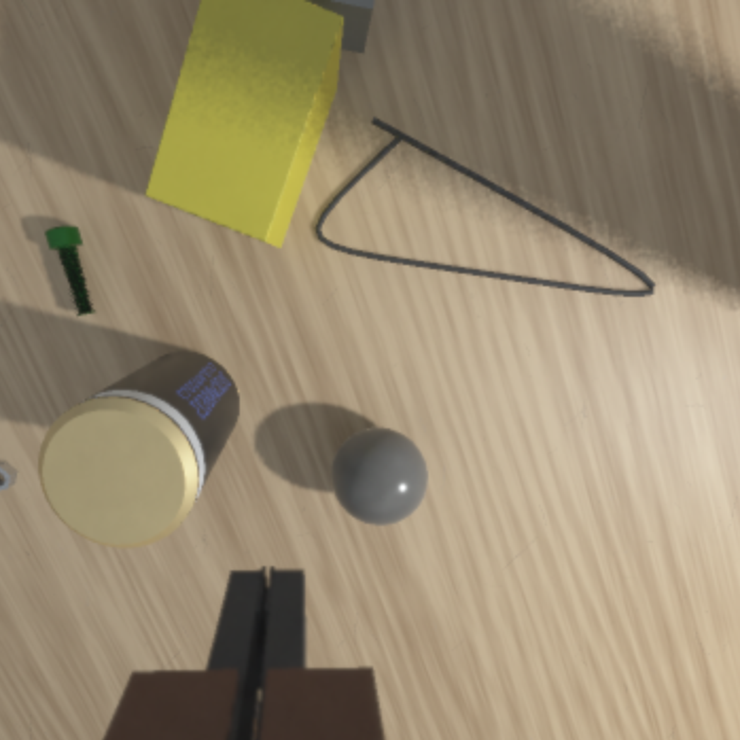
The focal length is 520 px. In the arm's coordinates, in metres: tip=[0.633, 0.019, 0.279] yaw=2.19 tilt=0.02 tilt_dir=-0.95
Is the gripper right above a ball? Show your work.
Ball: pixel (378, 476)
Spot straight below the gripper: (302, 385)
Offset right in the image ≈ 0.042 m
Offset up in the image ≈ -0.038 m
Image right, in the arm's axes = (cos(yaw), sin(yaw)) = (cos(2.19), sin(2.19)) = (-0.580, 0.814)
Image up, in the arm's axes = (-sin(yaw), cos(yaw)) = (-0.814, -0.580)
Move = offset right · image right + offset up · image up = 0.042 · (-0.580, 0.814) + (-0.038) · (-0.814, -0.580) = (0.007, 0.056) m
Goal = tip + move = (0.633, 0.019) + (0.007, 0.056) = (0.640, 0.075) m
Distance to move = √(0.007² + 0.056²) = 0.056 m
Lined up (within 0.02 m)? 0.056 ≥ 0.02, so no
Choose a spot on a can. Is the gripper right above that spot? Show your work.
Can: pixel (138, 450)
Spot straight below the gripper: (302, 385)
Offset right in the image ≈ -0.061 m
Offset up in the image ≈ 0.003 m
Image right, in the arm's axes = (cos(yaw), sin(yaw)) = (cos(2.19), sin(2.19)) = (-0.580, 0.814)
Image up, in the arm's axes = (-sin(yaw), cos(yaw)) = (-0.814, -0.580)
Move = offset right · image right + offset up · image up = -0.061 · (-0.580, 0.814) + 0.003 · (-0.814, -0.580) = (0.033, -0.051) m
Goal = tip + move = (0.633, 0.019) + (0.033, -0.051) = (0.666, -0.032) m
Distance to move = √(0.033² + (-0.051)²) = 0.061 m
Lined up (within 0.02 m)? 0.061 ≥ 0.02, so no
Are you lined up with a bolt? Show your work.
Bolt: pixel (73, 263)
Spot straight below the gripper: (302, 385)
Offset right in the image ≈ -0.130 m
Offset up in the image ≈ 0.078 m
Image right, in the arm's axes = (cos(yaw), sin(yaw)) = (cos(2.19), sin(2.19)) = (-0.580, 0.814)
Image up, in the arm's axes = (-sin(yaw), cos(yaw)) = (-0.814, -0.580)
Move = offset right · image right + offset up · image up = -0.130 · (-0.580, 0.814) + 0.078 · (-0.814, -0.580) = (0.012, -0.151) m
Goal = tip + move = (0.633, 0.019) + (0.012, -0.151) = (0.645, -0.132) m
Distance to move = √(0.012² + (-0.151)²) = 0.151 m
Lined up (within 0.02 m)? 0.151 ≥ 0.02, so no
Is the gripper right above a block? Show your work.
Block: pixel (249, 113)
Spot straight below the gripper: (302, 385)
Offset right in the image ≈ -0.015 m
Offset up in the image ≈ 0.134 m
Image right, in the arm's axes = (cos(yaw), sin(yaw)) = (cos(2.19), sin(2.19)) = (-0.580, 0.814)
Image up, in the arm's axes = (-sin(yaw), cos(yaw)) = (-0.814, -0.580)
Move = offset right · image right + offset up · image up = -0.015 · (-0.580, 0.814) + 0.134 · (-0.814, -0.580) = (-0.100, -0.090) m
Goal = tip + move = (0.633, 0.019) + (-0.100, -0.090) = (0.533, -0.071) m
Distance to move = √((-0.100)² + (-0.090)²) = 0.135 m
Lined up (within 0.02 m)? 0.135 ≥ 0.02, so no
